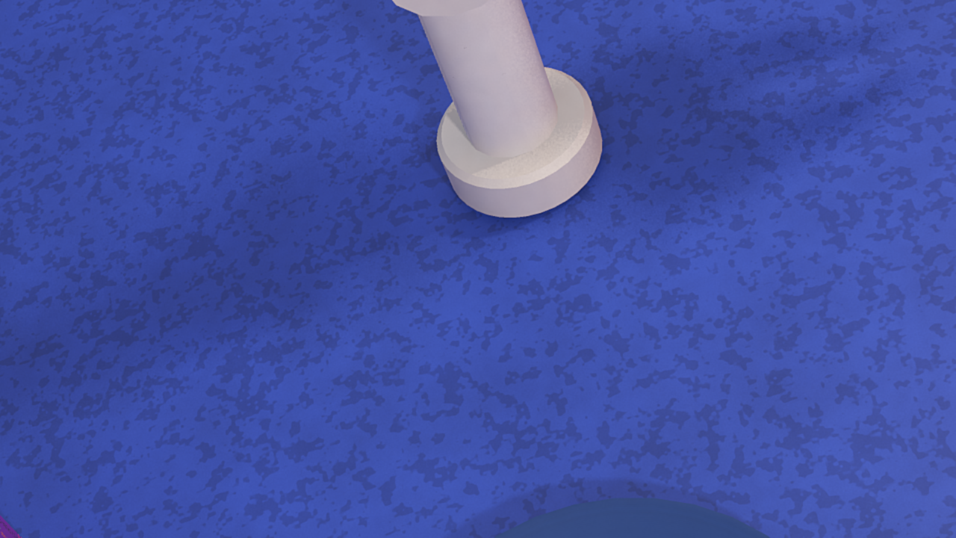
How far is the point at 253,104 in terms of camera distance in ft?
3.87

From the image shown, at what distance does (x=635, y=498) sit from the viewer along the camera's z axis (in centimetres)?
89.8

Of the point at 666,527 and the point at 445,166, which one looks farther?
the point at 445,166

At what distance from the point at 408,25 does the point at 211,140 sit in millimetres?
150

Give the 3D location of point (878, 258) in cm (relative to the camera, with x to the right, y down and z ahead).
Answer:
(21.7, -0.5, 97.6)

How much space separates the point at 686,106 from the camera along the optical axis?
107.8cm

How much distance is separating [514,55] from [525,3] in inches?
7.42

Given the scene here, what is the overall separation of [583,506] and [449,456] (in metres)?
0.10

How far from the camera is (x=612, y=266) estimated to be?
1.02m

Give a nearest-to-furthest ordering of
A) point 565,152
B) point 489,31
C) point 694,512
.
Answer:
point 694,512 → point 489,31 → point 565,152

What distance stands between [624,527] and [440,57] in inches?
11.01

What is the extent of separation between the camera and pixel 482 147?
3.431 ft

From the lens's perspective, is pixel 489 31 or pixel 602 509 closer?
pixel 602 509

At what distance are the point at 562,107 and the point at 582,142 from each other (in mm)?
29

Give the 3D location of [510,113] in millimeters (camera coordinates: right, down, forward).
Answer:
(18, -88, 1015)

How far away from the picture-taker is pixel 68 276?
3.702 feet

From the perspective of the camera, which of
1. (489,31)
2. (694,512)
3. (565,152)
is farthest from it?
(565,152)

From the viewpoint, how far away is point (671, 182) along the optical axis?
1046 millimetres

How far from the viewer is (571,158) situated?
1.04 m

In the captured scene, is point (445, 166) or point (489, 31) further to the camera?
point (445, 166)

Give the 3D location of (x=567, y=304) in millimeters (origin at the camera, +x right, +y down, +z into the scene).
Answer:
(51, 20, 1013)

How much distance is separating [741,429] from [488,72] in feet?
0.78

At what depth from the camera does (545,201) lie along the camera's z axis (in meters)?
1.05
